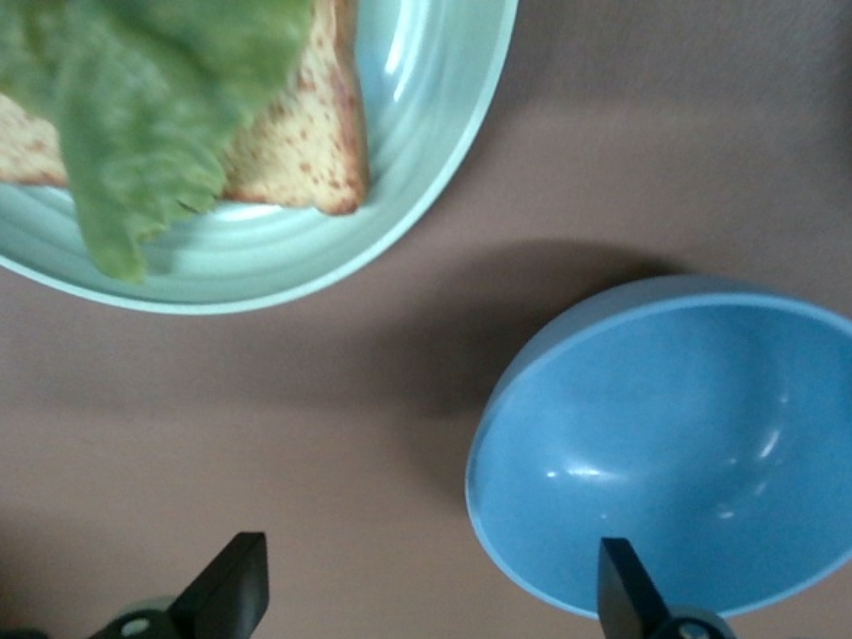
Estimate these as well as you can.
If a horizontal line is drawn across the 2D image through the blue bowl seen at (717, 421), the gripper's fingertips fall below it.
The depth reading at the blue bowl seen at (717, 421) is 22 cm.
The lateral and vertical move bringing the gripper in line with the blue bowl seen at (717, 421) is 11 cm to the right and 3 cm up.
